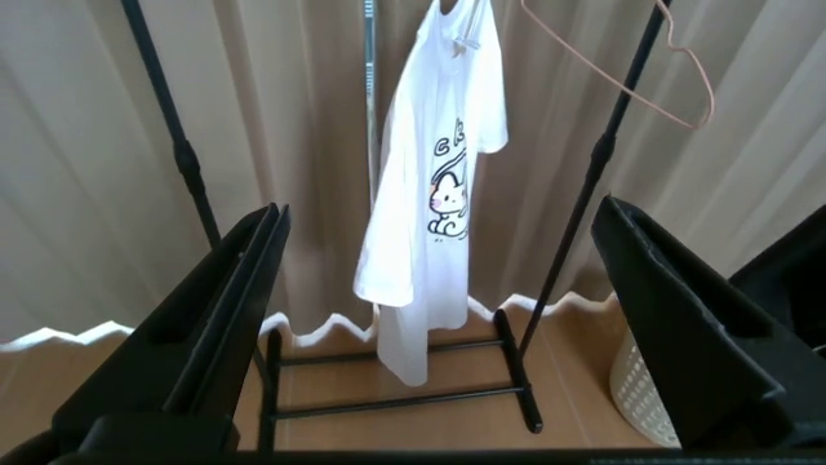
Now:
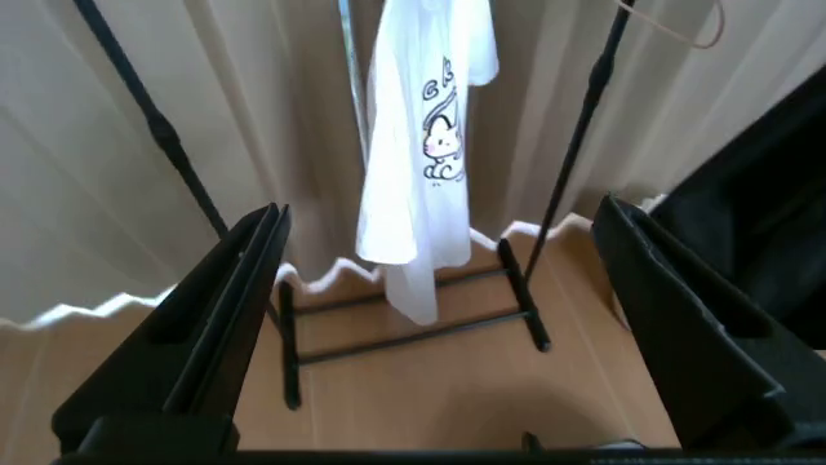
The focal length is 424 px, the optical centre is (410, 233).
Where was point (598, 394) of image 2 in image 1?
out of view
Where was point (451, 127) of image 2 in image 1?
[458, 185]
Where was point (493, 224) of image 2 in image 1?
[491, 295]
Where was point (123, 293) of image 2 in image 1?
[110, 322]
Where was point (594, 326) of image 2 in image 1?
[588, 410]
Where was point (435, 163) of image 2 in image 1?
[440, 218]
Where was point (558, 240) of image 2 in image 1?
[555, 318]
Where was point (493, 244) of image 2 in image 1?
[490, 315]
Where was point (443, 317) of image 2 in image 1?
[433, 382]
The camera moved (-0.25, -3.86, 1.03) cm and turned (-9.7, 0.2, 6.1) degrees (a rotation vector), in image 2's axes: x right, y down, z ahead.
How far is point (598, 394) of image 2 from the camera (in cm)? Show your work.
Match in image 1: out of view, so can't triangulate
Depth: about 120.0 cm
